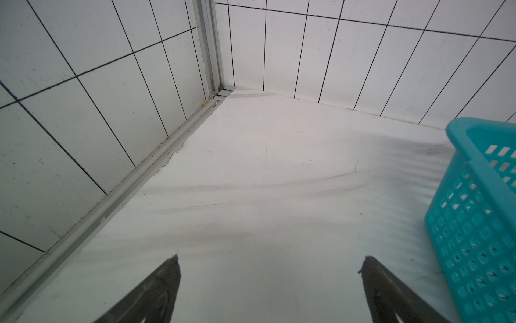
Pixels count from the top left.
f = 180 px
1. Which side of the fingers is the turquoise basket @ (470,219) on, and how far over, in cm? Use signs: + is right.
+16.3
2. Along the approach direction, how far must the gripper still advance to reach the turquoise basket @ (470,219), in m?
0.046
